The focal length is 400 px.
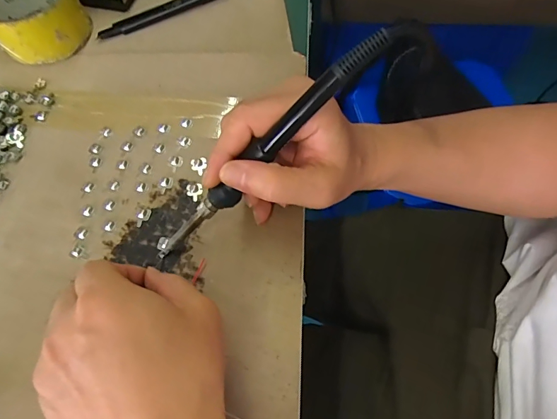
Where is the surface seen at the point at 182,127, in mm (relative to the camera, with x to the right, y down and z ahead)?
(-83, -71, 347)

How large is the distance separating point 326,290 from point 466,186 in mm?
290

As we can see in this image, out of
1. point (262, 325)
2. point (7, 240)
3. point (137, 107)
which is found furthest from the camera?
point (137, 107)

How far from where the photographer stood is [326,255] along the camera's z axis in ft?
1.876

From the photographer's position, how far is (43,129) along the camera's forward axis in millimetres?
353

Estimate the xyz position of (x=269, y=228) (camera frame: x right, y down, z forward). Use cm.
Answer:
(-0.7, 1.4, 30.6)

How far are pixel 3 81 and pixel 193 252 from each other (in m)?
0.259

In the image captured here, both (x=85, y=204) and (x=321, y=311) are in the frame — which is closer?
(x=85, y=204)

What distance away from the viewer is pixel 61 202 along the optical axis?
1.056ft

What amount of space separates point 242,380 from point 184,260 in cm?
9.4

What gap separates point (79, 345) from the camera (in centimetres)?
18.8

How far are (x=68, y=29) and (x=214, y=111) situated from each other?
163mm

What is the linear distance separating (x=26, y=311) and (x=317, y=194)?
22.3 cm

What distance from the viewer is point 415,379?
0.395 metres

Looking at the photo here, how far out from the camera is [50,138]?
348 mm

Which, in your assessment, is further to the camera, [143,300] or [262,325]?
[262,325]

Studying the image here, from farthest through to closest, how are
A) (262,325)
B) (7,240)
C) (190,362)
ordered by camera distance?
(7,240)
(262,325)
(190,362)

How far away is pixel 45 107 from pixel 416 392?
43.8cm

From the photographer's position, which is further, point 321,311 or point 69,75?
point 321,311

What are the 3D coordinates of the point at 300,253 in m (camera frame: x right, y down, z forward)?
(0.016, 0.033, 0.296)

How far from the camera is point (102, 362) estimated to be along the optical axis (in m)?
0.184

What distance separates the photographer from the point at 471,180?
324mm

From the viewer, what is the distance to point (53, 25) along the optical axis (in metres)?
0.363
